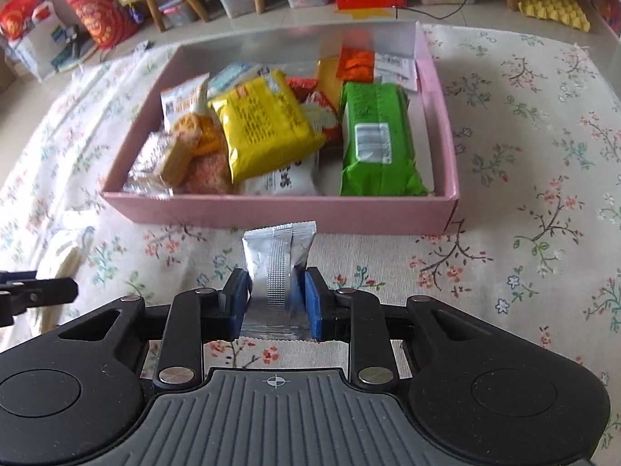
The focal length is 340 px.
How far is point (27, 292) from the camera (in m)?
0.150
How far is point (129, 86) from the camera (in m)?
0.397
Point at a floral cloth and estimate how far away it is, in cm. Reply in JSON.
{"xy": [538, 252], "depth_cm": 17.2}
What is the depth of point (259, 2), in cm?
104.5
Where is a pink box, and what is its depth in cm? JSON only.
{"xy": [368, 215], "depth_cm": 19.5}
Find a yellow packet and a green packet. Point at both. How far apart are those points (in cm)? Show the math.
Yellow packet: at (267, 131), depth ≈ 20.7 cm
Green packet: at (379, 160), depth ≈ 19.3 cm
Difference across the image ≈ 6.8 cm
Depth difference = 20.7 - 19.3 = 1.4 cm
Total distance = sqrt(difference across the image^2 + depth difference^2) = sqrt(6.8^2 + 1.4^2) = 6.9 cm
